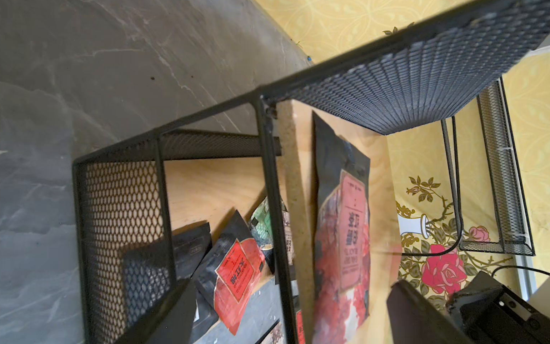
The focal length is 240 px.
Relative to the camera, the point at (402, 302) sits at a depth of 0.085 meters.
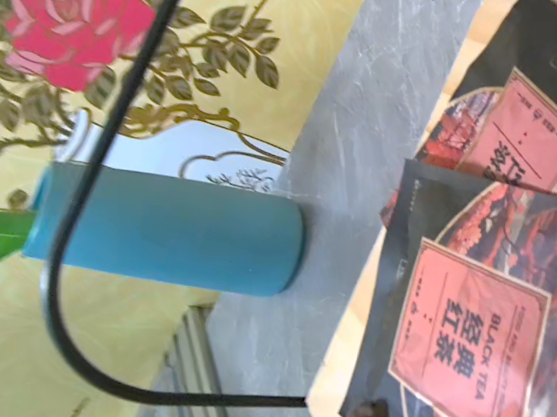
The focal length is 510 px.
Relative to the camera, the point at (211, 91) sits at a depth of 0.665 meters.
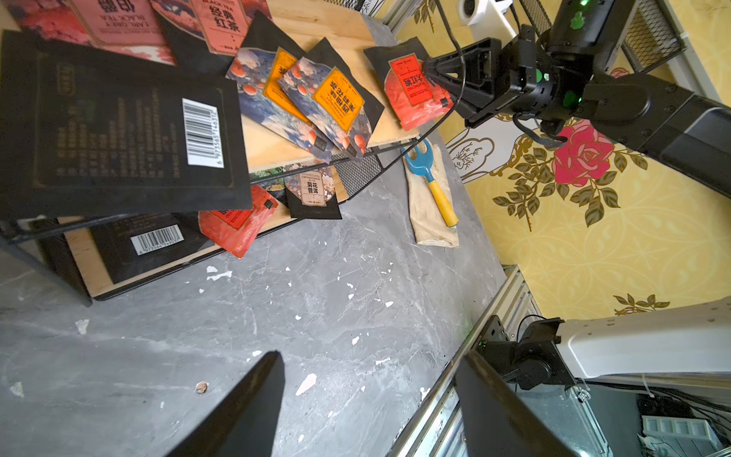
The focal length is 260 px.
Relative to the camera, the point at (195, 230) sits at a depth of 0.258 meters.
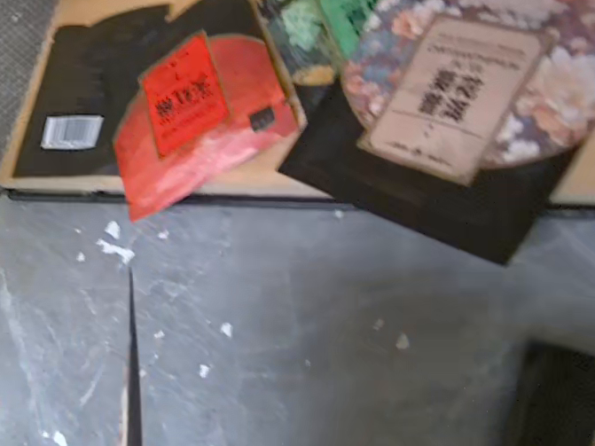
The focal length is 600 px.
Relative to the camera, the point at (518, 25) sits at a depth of 0.221 meters.
